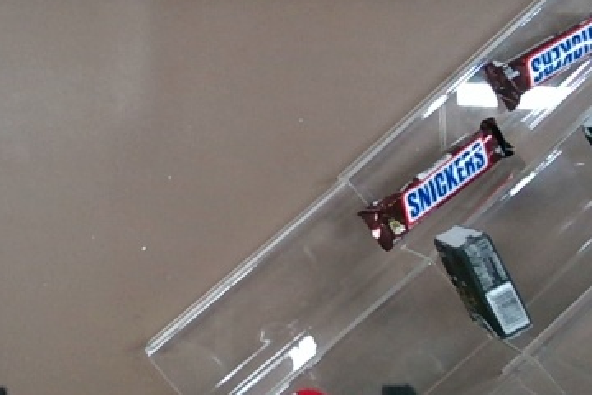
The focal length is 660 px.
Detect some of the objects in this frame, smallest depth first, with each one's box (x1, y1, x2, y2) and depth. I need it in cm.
chocolate candy bar: [434, 225, 531, 339], 43.7 cm
chocolate candy bar: [358, 118, 515, 250], 52.0 cm

